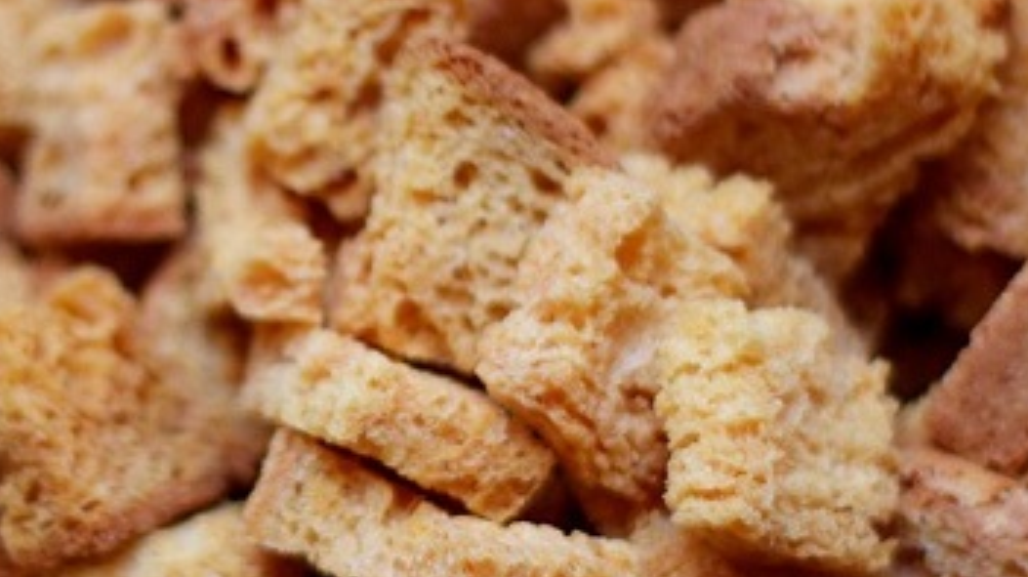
Prompt: How far back from the lens is the toasted bread cube at x=839, y=83? I need it in cm.
Response: 25.3

Prompt: How far apart, point to point, are the toasted bread cube at x=839, y=83 and pixel x=885, y=528? I need it in cm.
Response: 3.1

Prompt: Tell me how far into the scene pixel x=724, y=156 sits, measured from the camera. I need it in cm.
Response: 26.0

Prompt: How far does the camera sit from pixel x=885, y=528? I need it in cm.
Response: 25.3

Prompt: Checking: how far is pixel x=929, y=279 from my camera right now? I need it in cm.
Response: 27.0

Prompt: Report the depth value at pixel x=183, y=232. I need it in cm.
Response: 27.0

